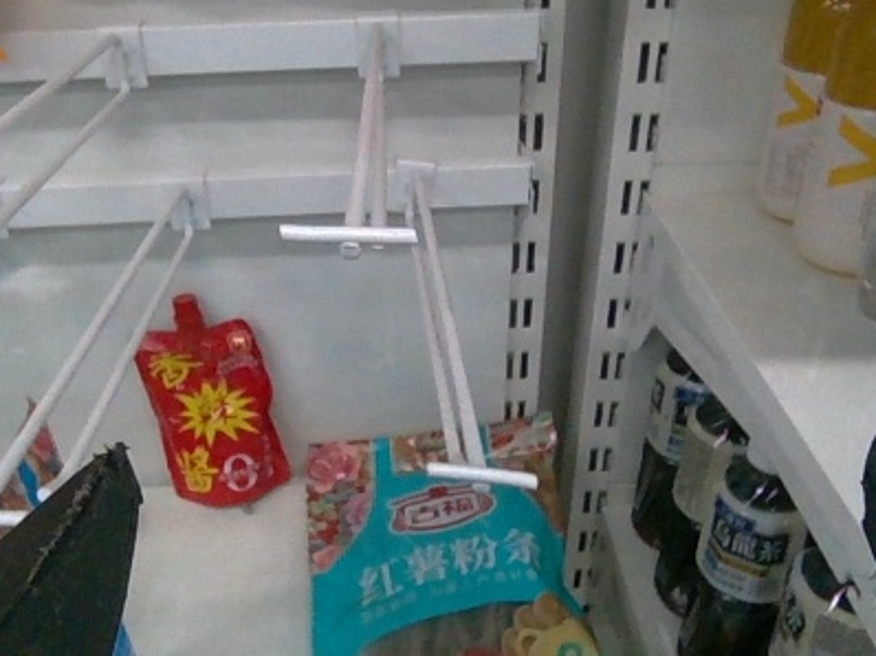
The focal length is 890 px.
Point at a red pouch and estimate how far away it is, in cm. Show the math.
Location: (203, 373)
Edges: (157, 416), (269, 382)
Apparent size = √((269 − 157)² + (416 − 382)²) = 117 px
Real size ≈ 8.9 cm
Distance = focal length × real size / apparent size = 890 × 8.9 / 117 = 67.7 cm
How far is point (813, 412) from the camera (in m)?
0.408
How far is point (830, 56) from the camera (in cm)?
50.5
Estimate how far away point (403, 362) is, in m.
0.692
